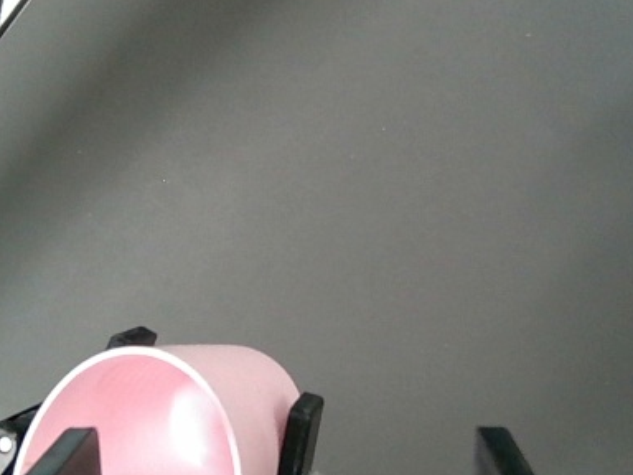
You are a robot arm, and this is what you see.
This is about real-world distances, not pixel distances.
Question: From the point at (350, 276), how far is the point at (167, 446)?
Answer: 45.7 cm

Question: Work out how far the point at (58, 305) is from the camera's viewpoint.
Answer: 76.0 cm

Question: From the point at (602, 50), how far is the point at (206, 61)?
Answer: 39.2 cm

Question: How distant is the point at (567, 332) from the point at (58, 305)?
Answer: 57.6 cm

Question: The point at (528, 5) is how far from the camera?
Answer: 59.9 cm

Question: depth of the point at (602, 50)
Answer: 59.7 cm

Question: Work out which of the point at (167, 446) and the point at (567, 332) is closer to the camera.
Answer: the point at (167, 446)

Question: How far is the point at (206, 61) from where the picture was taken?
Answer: 66.7 cm

